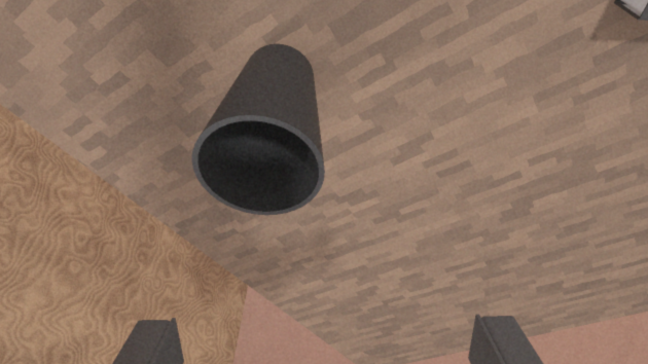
Determine whether the cup seen at (262, 150) is located at a distance greater than 13 centimeters from the camera.
Yep
Give the depth of point (264, 356) relative to the camera.
253.6 centimeters
Can you tell how far point (195, 294) is from the camera?
80.2 centimeters
distance from camera to point (9, 335)?
51.1 centimeters
How much distance lies between the cup seen at (262, 150) and point (565, 232), point to point?
31.1 centimeters
For this image, determine the depth of point (565, 232).
38.6 centimeters
